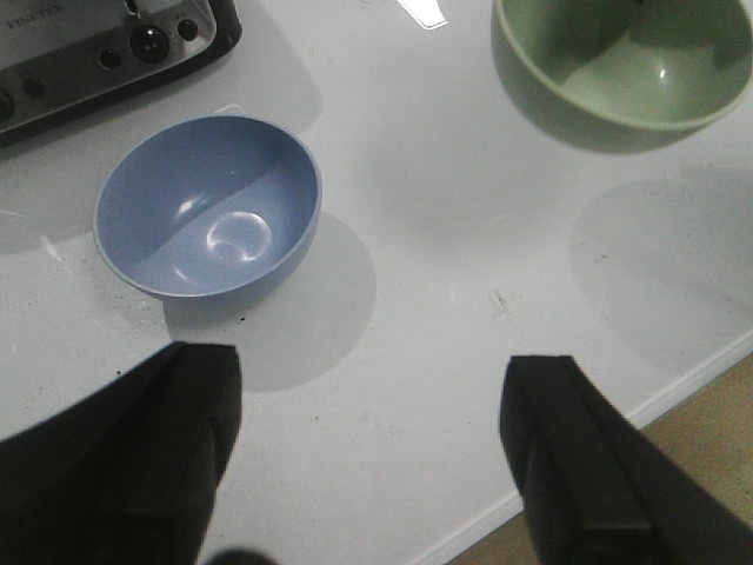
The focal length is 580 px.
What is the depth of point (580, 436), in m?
0.086
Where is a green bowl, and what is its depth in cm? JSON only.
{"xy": [665, 65], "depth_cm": 31.9}
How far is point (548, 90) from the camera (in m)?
0.266
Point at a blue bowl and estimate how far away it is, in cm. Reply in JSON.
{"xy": [207, 212], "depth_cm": 40.5}
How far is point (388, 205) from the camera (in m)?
0.408
